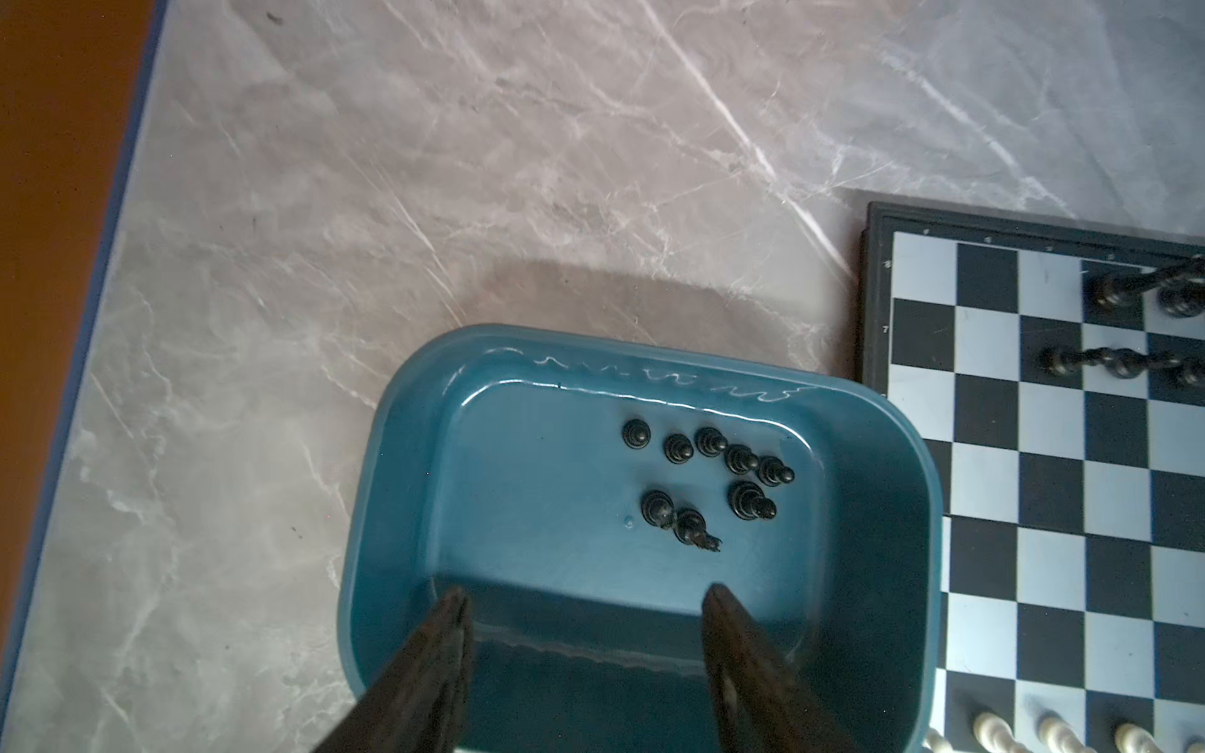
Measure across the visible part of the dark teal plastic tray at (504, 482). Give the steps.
Actual size ~ 24.4 cm
Edges: (352, 523), (937, 584)
Size in pixels = sqrt((937 - 352)**2 + (584 - 523)**2) = 588 px
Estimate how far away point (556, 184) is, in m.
0.262
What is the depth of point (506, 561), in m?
0.234
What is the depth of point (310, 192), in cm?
26.0
